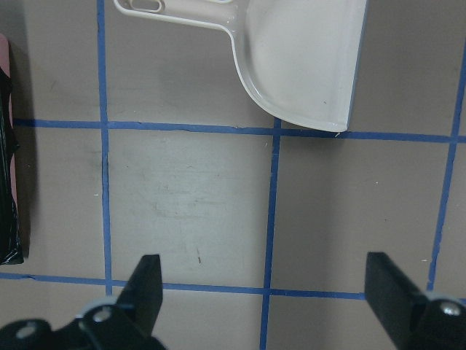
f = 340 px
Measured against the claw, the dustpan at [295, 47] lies right.
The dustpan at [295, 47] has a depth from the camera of 17 in.
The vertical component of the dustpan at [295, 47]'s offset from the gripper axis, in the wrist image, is 6 in up.
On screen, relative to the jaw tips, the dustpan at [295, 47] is higher.
